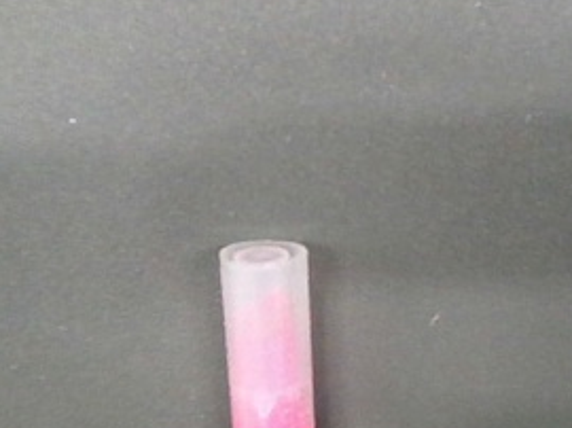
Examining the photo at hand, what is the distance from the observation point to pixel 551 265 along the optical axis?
14.8 centimetres

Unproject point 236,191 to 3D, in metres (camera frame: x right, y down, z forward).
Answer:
(-0.009, -0.004, 0.150)

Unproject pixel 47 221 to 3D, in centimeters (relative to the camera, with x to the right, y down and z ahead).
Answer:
(-4.4, 0.1, 15.4)

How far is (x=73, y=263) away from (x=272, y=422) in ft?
0.156

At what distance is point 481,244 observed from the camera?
0.486 feet

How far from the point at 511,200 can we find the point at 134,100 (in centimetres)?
6.9

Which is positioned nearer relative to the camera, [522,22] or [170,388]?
[522,22]

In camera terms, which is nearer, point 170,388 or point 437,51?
point 437,51

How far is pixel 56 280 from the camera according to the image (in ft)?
0.514

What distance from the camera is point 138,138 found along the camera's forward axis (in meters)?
0.149

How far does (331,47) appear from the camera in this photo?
0.465ft

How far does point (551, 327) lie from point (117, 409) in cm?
8.5

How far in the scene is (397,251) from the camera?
0.150 meters

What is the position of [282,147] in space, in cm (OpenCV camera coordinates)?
(0.0, -1.2, 14.7)

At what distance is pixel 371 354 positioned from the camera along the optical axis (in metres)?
0.155

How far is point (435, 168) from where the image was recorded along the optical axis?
0.145 meters

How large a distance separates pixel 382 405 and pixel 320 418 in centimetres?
1.2

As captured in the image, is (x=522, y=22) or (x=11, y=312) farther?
(x=11, y=312)

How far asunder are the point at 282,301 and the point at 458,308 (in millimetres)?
33

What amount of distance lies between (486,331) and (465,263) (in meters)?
0.014

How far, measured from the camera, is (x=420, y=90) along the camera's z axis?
0.142 metres
